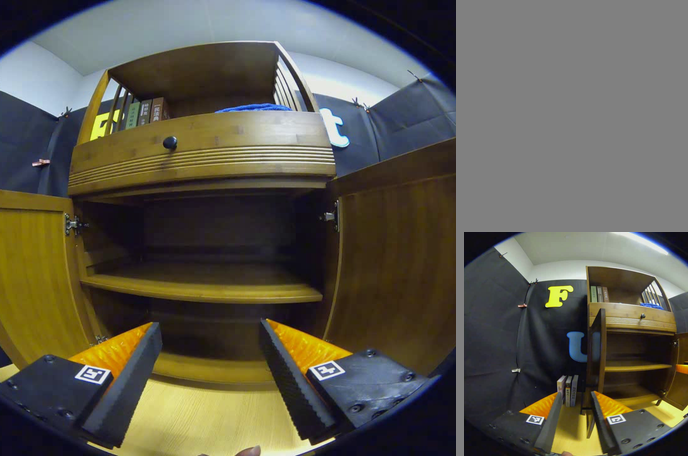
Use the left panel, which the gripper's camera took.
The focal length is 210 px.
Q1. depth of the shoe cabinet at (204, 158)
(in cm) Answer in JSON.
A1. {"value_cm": 31}

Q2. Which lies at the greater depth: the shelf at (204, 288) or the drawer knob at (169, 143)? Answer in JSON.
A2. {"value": "shelf"}

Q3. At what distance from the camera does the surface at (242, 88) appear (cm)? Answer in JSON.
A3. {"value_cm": 62}

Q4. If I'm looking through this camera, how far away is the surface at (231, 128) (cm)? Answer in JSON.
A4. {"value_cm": 31}

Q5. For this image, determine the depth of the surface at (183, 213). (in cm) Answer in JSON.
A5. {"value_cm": 63}

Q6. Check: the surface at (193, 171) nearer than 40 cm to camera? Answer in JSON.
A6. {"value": true}

